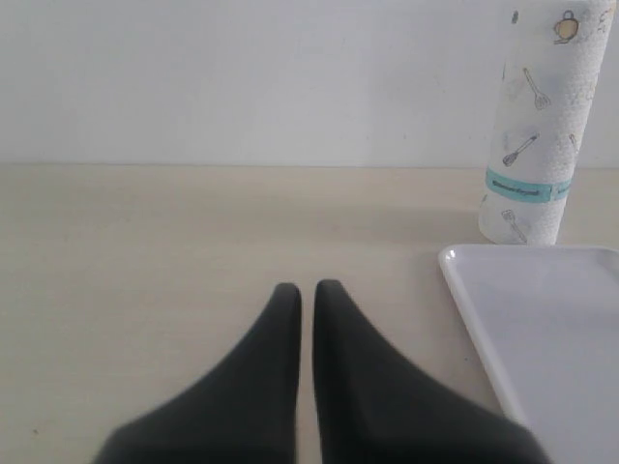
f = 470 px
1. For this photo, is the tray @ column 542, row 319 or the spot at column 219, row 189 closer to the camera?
The tray @ column 542, row 319
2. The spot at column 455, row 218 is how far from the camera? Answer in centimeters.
56.6 centimeters
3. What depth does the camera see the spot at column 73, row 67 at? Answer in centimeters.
63.8 centimeters
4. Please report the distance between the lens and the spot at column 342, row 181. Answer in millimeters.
660 millimeters
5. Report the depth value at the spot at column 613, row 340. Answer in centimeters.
38.6 centimeters
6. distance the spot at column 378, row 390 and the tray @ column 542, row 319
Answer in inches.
15.5 inches
